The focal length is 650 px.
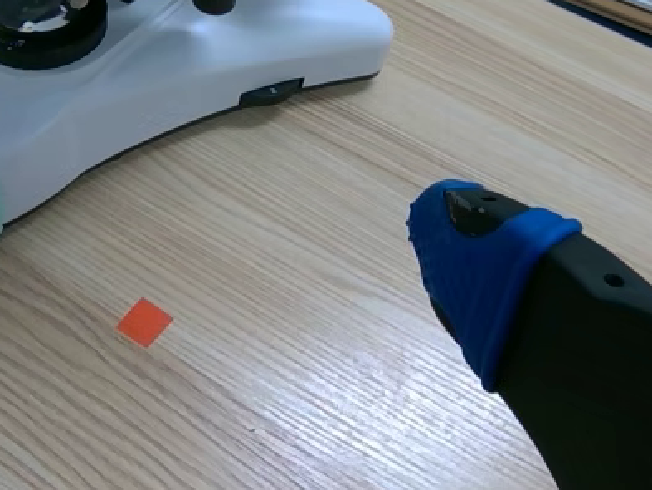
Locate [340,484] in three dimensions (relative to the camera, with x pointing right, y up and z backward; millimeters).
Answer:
(6, -102, -290)

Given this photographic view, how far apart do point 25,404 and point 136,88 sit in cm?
15.4

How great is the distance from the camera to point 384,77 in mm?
428

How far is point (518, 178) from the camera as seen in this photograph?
0.406 metres

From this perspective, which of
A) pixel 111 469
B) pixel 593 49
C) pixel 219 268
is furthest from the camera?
pixel 593 49

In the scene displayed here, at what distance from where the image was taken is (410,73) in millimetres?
434

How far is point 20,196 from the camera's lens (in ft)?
0.954

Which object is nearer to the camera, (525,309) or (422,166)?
(525,309)

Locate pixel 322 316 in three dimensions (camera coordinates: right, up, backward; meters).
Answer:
(-0.002, -0.035, -0.329)

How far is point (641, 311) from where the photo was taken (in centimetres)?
8.1

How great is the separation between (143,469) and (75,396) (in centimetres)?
4.4

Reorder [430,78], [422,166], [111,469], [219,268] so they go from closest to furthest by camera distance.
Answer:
[111,469] < [219,268] < [422,166] < [430,78]

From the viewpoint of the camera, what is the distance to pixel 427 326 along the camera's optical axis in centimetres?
34.0

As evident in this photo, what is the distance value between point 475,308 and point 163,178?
10.53 inches

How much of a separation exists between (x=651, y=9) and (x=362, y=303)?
1005 millimetres

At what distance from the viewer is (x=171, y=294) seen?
316mm

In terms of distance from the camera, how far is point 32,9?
27.5 centimetres

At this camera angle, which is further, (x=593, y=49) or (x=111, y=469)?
(x=593, y=49)

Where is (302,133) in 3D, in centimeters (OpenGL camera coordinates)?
(-1.4, 6.7, -38.7)

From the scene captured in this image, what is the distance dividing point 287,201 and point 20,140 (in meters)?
0.145

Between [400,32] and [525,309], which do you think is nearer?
[525,309]

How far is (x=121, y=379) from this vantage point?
29.0cm

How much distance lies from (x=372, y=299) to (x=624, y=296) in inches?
10.09
